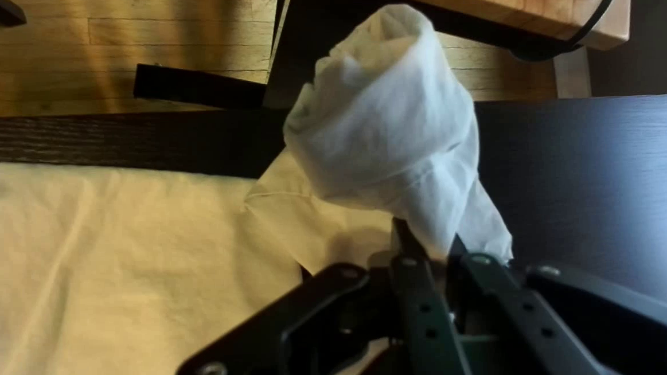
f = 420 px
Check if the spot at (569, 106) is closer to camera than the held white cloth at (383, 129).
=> no
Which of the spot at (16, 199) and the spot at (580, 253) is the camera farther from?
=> the spot at (580, 253)
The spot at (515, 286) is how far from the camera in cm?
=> 10.7 cm
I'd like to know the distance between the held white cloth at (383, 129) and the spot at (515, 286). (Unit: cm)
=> 5.9 cm
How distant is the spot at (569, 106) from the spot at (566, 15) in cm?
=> 9.6 cm
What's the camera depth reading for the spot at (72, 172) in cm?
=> 29.1 cm
